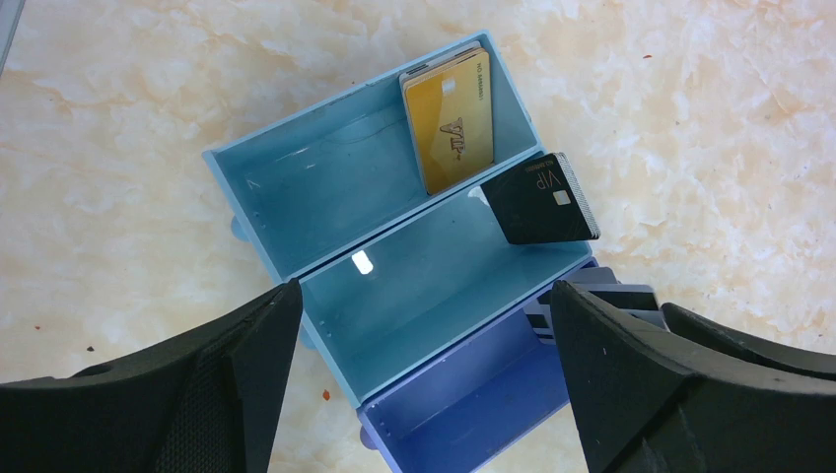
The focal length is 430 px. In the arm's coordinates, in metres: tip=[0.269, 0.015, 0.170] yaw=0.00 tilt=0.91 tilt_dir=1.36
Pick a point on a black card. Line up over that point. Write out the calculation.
Black card: pixel (535, 196)
Spot straight below the gripper: (369, 266)
Error right in the picture ~ 0.094 m
Error up in the picture ~ 0.045 m
Picture right, in the arm's axes = (cos(yaw), sin(yaw)) = (cos(0.00), sin(0.00)) = (1.000, 0.000)
Picture up, in the arm's axes = (-sin(yaw), cos(yaw)) = (0.000, 1.000)
Move = error right * picture right + error up * picture up = 0.094 * (1.000, 0.000) + 0.045 * (0.000, 1.000) = (0.094, 0.045) m
New position = tip + move = (0.269, 0.015) + (0.094, 0.045) = (0.363, 0.060) m
Length of the move = sqrt(0.094**2 + 0.045**2) = 0.104 m
Already lined up (within 0.02 m)? 0.104 >= 0.02, so no
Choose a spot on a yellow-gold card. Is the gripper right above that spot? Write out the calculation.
Yellow-gold card: pixel (448, 93)
Spot straight below the gripper: (369, 266)
Error right in the picture ~ 0.037 m
Error up in the picture ~ 0.103 m
Picture right, in the arm's axes = (cos(yaw), sin(yaw)) = (cos(0.00), sin(0.00)) = (1.000, 0.000)
Picture up, in the arm's axes = (-sin(yaw), cos(yaw)) = (0.000, 1.000)
Move = error right * picture right + error up * picture up = 0.037 * (1.000, 0.000) + 0.103 * (0.000, 1.000) = (0.037, 0.103) m
New position = tip + move = (0.269, 0.015) + (0.037, 0.103) = (0.306, 0.118) m
Length of the move = sqrt(0.037**2 + 0.103**2) = 0.109 m
Lined up (within 0.02 m)? 0.109 >= 0.02, so no
